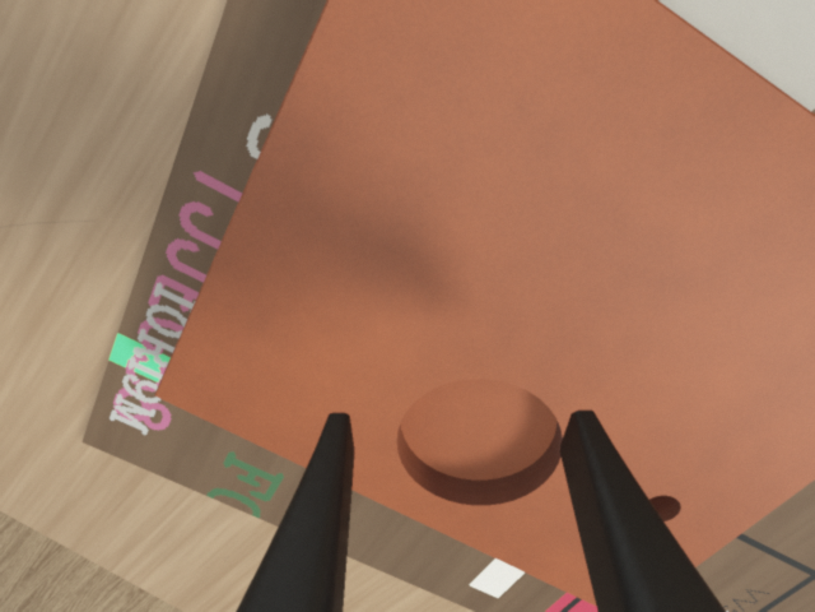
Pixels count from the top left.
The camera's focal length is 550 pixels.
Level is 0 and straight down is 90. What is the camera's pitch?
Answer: 62 degrees
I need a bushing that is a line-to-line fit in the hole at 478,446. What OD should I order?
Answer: 1.8 inches
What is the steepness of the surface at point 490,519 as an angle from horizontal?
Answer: 0 degrees
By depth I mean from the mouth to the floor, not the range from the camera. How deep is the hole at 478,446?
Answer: 0.4 inches
